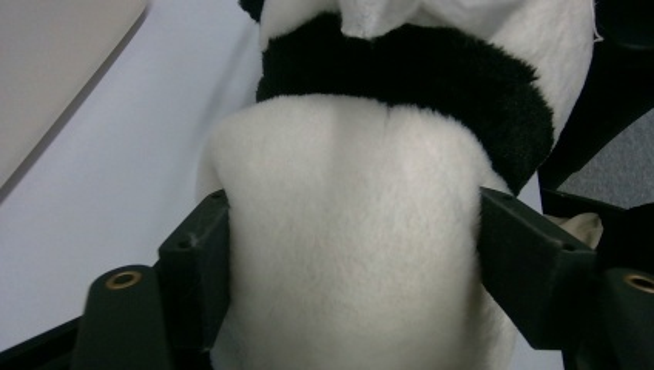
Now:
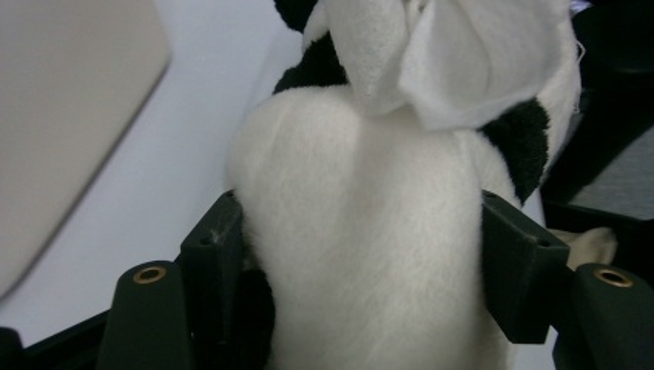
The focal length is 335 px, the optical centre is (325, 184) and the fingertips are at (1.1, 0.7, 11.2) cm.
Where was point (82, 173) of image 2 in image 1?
[42, 120]
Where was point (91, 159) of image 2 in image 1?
[53, 105]
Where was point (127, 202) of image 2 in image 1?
[94, 156]
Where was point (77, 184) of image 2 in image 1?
[37, 132]
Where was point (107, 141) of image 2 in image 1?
[72, 87]
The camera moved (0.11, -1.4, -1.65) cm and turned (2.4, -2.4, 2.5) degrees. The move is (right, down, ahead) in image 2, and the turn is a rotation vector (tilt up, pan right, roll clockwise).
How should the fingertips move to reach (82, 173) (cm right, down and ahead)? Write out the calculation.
In image 1: (42, 120)
Lens distortion: small
Without the rotation = (42, 120) rotated by (-2.4, 2.4, -2.5) degrees = (65, 148)
Shift in y = 148 - 173 = -25 px
Pixels from centre = 148 - 184 = -36 px
Depth = (focal length × move down - pixels from centre × move ahead) / shift = (335 × (-1.4) - (-36) × (-1.65)) / (-25) = (-469 - 59.4) / (-25) = -528.4 / (-25) = 21.1 cm
Right of the camera ≈ -15.5 cm
Down from the camera ≈ -0.7 cm
From the fingertips = (right, down, depth) - fingertips = (-15.5, -0.7, 21.1) - (1.1, 0.7, 11.2) = (-16.6, -1.4, 9.9) cm
Between the fingers? no
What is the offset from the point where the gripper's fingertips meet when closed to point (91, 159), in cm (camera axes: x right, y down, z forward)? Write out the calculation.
In image 1: (53, 105)
Lens distortion: small
Without the rotation = (53, 105) rotated by (-2.4, 2.4, -2.5) degrees = (75, 133)
Shift in y = 133 - 159 = -26 px
Pixels from centre = 133 - 184 = -51 px
Depth = (focal length × move down - pixels from centre × move ahead) / shift = (335 × (-1.4) - (-51) × (-1.65)) / (-26) = (-469 - 84.15) / (-26) = -553.15 / (-26) = 21.3 cm
Right of the camera = (x - centre x) × depth / focal length = (91 - 325) × 21.3 / 335 = -14.9 cm
Down from the camera = (y - centre y) × depth / focal length = (159 - 184) × 21.3 / 335 = -1.6 cm
From the fingertips = (right, down, depth) - fingertips = (-14.9, -1.6, 21.3) - (1.1, 0.7, 11.2) = (-16.0, -2.3, 10.1) cm
Between the fingers? no
